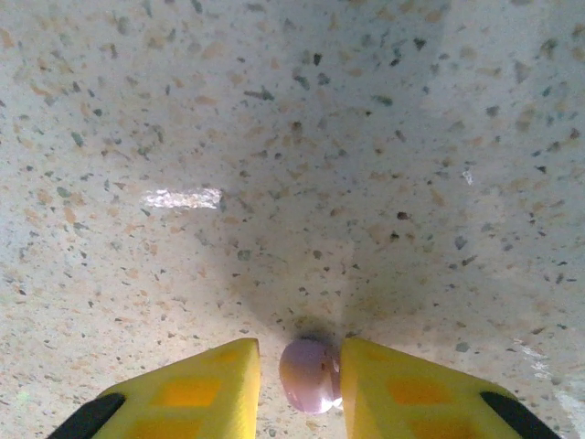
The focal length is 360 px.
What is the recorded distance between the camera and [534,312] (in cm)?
8.3

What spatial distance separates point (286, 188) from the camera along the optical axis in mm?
75

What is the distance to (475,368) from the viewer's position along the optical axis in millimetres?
96

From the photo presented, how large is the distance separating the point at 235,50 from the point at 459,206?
52 millimetres

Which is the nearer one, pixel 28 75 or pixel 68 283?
pixel 28 75

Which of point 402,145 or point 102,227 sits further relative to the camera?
point 102,227

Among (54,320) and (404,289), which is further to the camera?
(54,320)

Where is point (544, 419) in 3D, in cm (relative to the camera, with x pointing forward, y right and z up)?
(10.3, 7.3, -5.7)

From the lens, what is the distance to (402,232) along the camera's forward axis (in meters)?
0.077

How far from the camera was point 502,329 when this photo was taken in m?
0.087

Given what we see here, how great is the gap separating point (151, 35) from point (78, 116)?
2.5 cm

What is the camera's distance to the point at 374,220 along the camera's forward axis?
0.250 ft

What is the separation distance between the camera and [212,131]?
2.78 inches

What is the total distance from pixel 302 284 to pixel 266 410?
5.9 cm

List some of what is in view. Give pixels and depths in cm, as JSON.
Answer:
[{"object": "speckled table", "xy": [274, 137], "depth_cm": 7.0}]

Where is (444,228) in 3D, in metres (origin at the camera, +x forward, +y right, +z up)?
(0.075, 0.032, -0.001)

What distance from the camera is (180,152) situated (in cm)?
7.4
